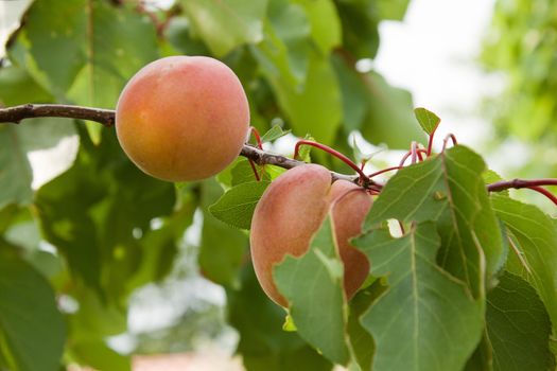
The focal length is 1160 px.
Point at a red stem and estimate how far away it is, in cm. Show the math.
Location: (332, 153)
Edges: (297, 142), (366, 176)
Span in the image = √((366 - 297)² + (176 - 142)²) = 77 px
True span ≈ 2.8 cm
Depth = focal length · true span / span in the image = 1160 · 2.8 / 77 = 42.2 cm
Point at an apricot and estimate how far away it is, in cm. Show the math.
Location: (303, 219)
Edges: (251, 254), (365, 192)
Span in the image = √((365 - 251)² + (254 - 192)²) = 130 px
True span ≈ 4.6 cm
Depth = focal length · true span / span in the image = 1160 · 4.6 / 130 = 41.0 cm
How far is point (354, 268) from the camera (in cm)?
41.2
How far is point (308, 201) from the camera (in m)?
0.409
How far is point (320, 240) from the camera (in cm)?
39.1
